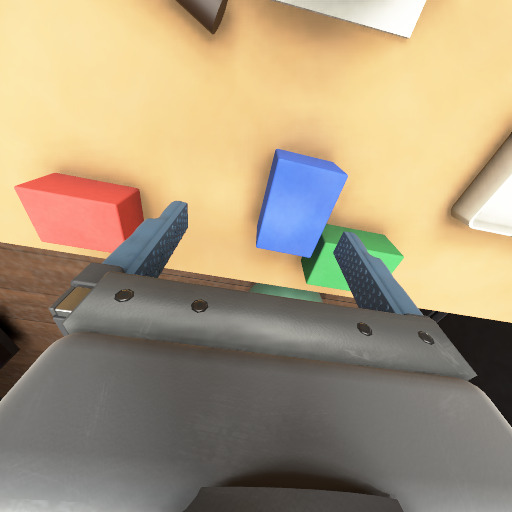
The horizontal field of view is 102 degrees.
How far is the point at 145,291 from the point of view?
60 millimetres

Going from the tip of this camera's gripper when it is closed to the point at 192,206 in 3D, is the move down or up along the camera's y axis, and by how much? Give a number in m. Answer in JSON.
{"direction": "up", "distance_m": 0.036}

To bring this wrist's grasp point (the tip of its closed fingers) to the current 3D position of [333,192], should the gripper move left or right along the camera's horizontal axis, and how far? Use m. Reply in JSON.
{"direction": "right", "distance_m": 0.057}

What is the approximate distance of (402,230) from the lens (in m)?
0.241

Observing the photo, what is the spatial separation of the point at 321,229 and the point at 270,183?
0.063 metres

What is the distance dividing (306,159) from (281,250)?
0.278 feet

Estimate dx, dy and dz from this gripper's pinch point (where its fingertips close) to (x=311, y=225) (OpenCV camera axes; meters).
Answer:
(0.044, -0.009, 0.039)

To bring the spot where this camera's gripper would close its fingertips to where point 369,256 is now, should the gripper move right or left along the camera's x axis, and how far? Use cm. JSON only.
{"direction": "right", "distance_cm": 6.2}

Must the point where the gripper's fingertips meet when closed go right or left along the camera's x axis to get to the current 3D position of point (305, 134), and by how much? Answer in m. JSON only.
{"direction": "right", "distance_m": 0.038}

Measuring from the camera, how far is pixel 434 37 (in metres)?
0.149

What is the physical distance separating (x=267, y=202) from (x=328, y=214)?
5.5 cm

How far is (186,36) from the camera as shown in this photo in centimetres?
15.2

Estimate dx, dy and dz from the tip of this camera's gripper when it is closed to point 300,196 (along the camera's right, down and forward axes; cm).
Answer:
(3.1, -3.1, 2.3)

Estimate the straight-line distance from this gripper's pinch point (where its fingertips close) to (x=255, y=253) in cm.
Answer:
11.7

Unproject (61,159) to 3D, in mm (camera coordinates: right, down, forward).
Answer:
(-192, -95, 205)

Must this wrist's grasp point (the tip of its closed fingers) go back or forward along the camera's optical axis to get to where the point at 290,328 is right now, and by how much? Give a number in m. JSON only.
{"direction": "back", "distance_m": 0.092}

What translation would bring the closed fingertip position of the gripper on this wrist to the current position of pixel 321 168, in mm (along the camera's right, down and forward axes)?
(44, -49, 11)

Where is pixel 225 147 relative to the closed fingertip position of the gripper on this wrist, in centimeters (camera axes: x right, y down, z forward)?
(-3.5, -8.2, 4.3)

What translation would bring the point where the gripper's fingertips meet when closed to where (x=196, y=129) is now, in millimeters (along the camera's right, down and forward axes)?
(-60, -94, 35)

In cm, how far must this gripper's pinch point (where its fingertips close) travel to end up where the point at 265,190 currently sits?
8.1
